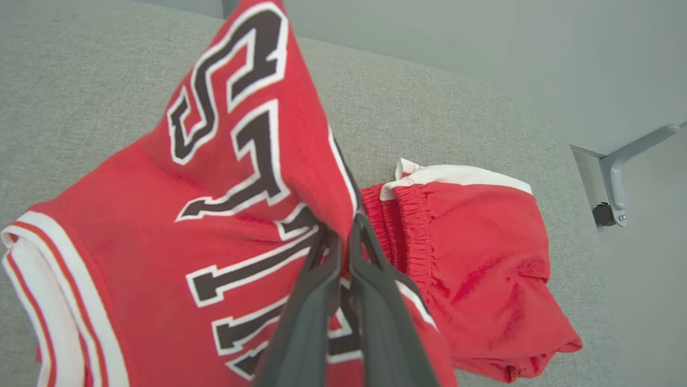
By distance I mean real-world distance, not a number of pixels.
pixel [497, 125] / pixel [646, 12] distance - 16.5 in
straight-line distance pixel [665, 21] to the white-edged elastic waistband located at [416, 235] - 26.2 in
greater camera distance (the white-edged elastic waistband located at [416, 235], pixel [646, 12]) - pixel [646, 12]
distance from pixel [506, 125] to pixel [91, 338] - 16.2 in
